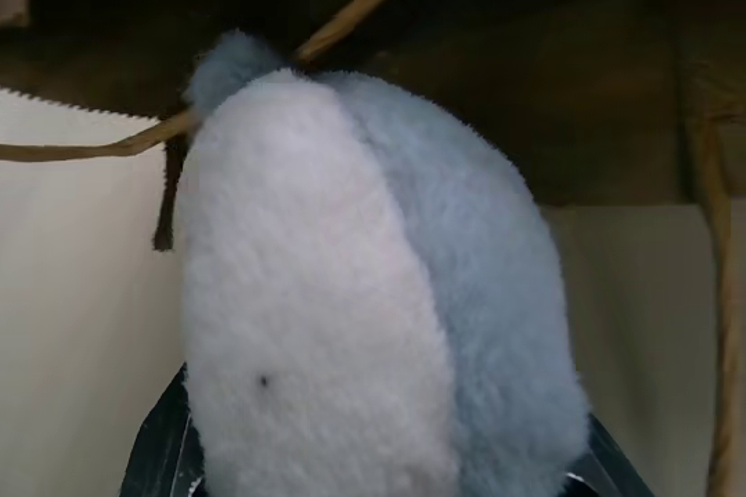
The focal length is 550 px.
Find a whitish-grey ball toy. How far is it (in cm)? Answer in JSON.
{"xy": [353, 385], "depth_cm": 5.4}
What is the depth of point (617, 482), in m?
0.06
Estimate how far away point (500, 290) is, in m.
0.06
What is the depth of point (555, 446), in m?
0.06
